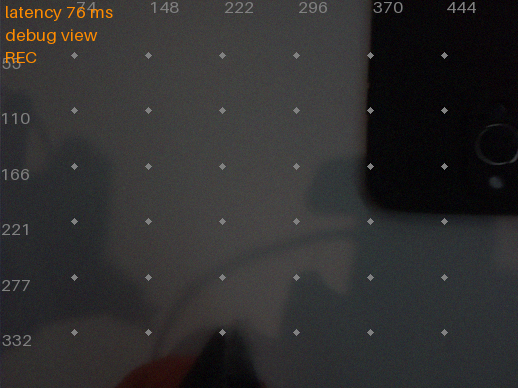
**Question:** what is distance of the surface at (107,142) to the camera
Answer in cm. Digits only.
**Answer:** 18.5

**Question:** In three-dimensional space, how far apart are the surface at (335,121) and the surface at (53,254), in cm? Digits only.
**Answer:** 15.5

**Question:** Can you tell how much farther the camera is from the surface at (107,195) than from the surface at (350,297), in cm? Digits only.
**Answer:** 3.3

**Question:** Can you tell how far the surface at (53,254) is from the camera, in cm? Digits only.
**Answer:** 18.9

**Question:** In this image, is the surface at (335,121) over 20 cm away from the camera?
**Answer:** no

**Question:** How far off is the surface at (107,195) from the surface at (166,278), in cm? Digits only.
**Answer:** 5.2

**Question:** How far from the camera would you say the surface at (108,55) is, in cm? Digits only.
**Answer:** 18.6

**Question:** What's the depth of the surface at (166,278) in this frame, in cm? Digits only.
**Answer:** 17.2

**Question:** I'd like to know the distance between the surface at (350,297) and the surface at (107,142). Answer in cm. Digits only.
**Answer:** 13.6

